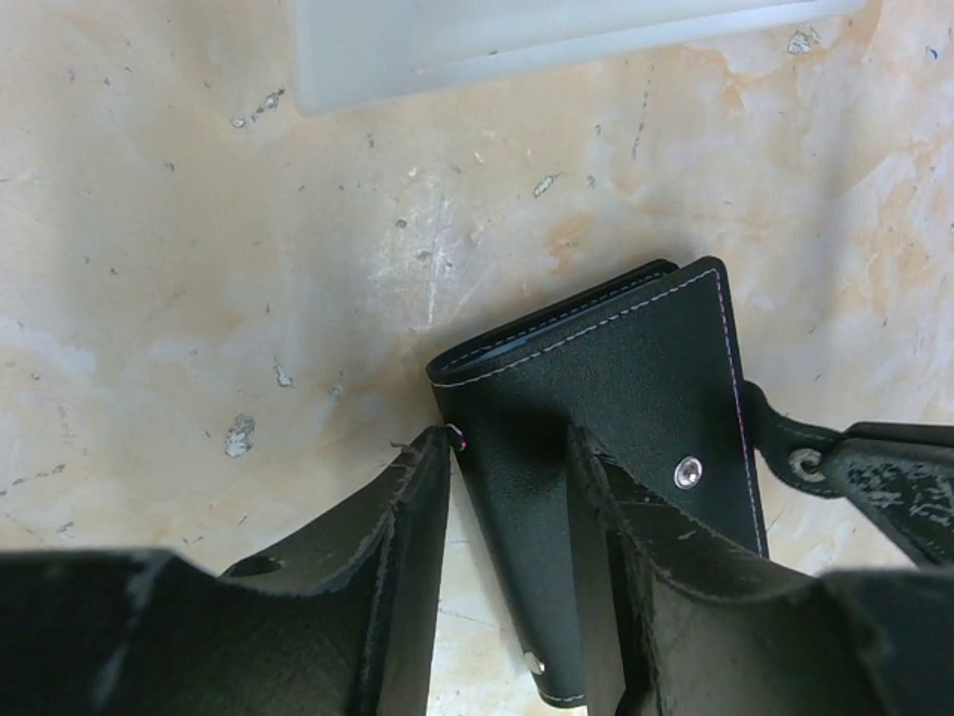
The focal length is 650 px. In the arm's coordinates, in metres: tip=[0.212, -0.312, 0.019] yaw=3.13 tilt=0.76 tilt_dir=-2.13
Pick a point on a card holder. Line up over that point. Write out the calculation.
Card holder: at (622, 381)
Spot straight below the gripper: (503, 441)
Error right in the picture ≈ 0.028 m
Error up in the picture ≈ 0.013 m
Picture right, in the arm's axes = (cos(yaw), sin(yaw)) = (cos(3.13), sin(3.13)) = (-1.000, 0.012)
Picture up, in the arm's axes = (-sin(yaw), cos(yaw)) = (-0.012, -1.000)
Move = error right × picture right + error up × picture up = 0.028 × (-1.000, 0.012) + 0.013 × (-0.012, -1.000) = (-0.028, -0.013) m
New position = tip + move = (0.212, -0.312) + (-0.028, -0.013) = (0.184, -0.325) m
Distance to move = √((-0.028)² + (-0.013)²) = 0.031 m
Already lined up (within 0.02 m)? 0.031 ≥ 0.02, so no
